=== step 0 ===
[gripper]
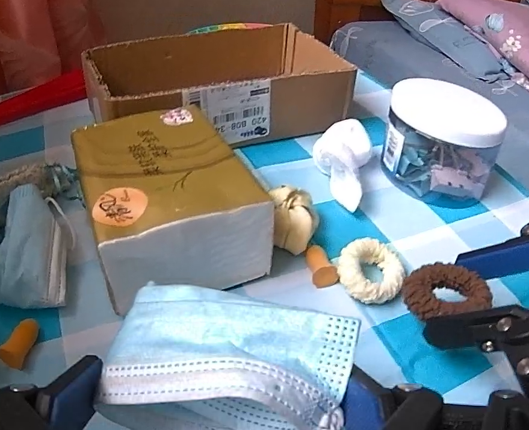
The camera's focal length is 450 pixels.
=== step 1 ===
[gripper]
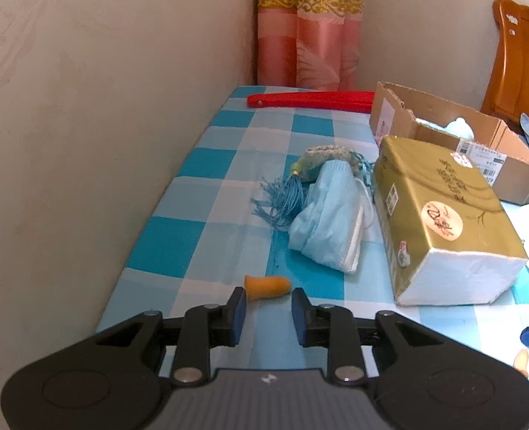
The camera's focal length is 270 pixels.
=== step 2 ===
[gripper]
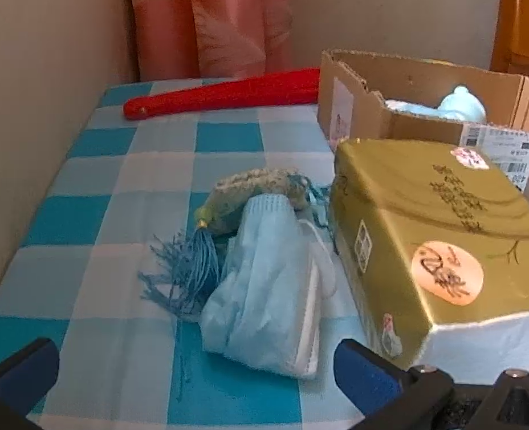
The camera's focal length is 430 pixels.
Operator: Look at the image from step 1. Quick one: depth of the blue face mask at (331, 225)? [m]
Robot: 0.181m.
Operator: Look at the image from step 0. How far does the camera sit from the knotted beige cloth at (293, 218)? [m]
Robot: About 0.277m.
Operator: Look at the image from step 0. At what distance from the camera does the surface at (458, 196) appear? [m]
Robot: Roughly 0.337m.
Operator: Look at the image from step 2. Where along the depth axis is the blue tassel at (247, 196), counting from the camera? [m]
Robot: I'd estimate 0.222m.
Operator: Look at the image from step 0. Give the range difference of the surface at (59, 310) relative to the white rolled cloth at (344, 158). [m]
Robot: -0.075m, approximately.
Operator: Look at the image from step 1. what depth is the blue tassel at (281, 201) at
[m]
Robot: The depth is 0.223m.
